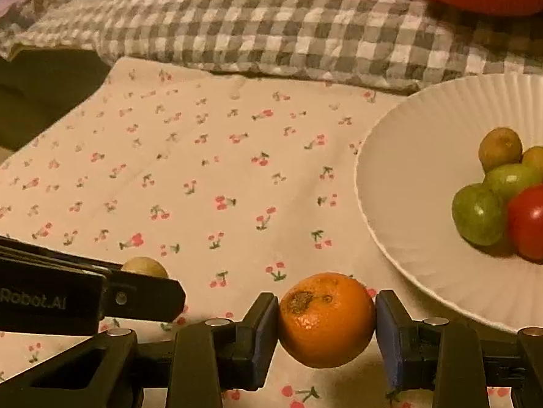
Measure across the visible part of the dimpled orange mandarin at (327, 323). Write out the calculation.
Actual size ≈ 3.0 cm
Edge pixels: (327, 272), (327, 368)
Size in the image = 368 − 272 = 96 px
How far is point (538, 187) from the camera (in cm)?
22.2
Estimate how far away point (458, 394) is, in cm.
6.9
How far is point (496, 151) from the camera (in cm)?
26.0
